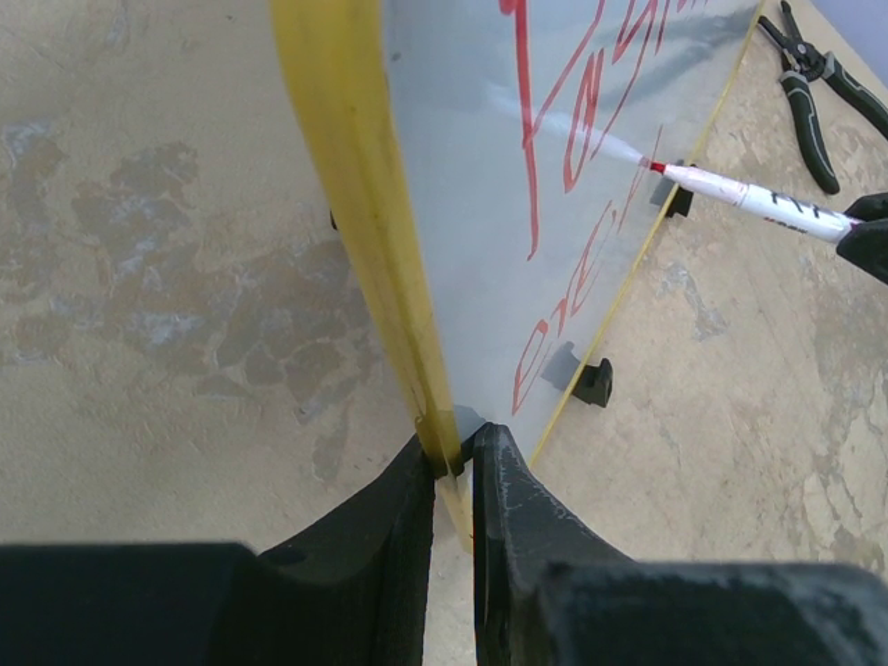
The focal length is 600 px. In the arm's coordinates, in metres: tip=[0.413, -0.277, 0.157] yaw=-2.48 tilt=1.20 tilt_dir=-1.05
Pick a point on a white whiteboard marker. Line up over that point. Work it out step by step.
White whiteboard marker: at (799, 215)
Where the gripper would land: (464, 436)
Error right in the image ≈ 0.115 m
Error up in the image ≈ 0.082 m
Image right, in the arm's axes = (cos(yaw), sin(yaw)) = (cos(-2.48), sin(-2.48)) = (-0.789, -0.614)
Image up, in the arm's axes = (-sin(yaw), cos(yaw)) = (0.614, -0.789)
Move = error right × image right + error up × image up = 0.115 × (-0.789, -0.614) + 0.082 × (0.614, -0.789) = (-0.040, -0.135) m
Goal = tip + move = (0.413, -0.277) + (-0.040, -0.135) = (0.373, -0.412) m
Distance to move = √((-0.040)² + (-0.135)²) = 0.141 m
Lined up to begin with (within 0.02 m)? 0.141 ≥ 0.02, so no
